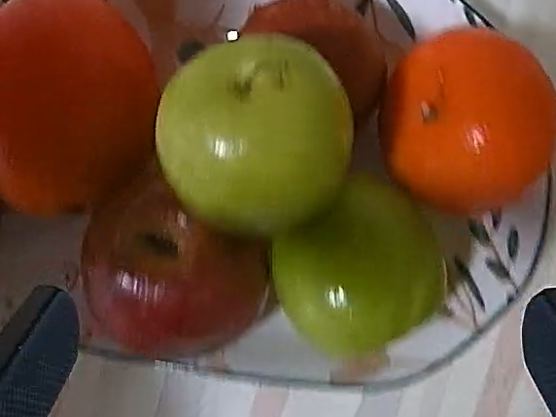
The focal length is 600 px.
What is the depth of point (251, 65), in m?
0.150
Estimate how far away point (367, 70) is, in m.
0.197
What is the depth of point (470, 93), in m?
0.178
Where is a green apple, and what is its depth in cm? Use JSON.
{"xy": [256, 123], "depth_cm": 14.8}
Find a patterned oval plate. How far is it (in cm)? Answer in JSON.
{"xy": [186, 10], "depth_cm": 25.0}
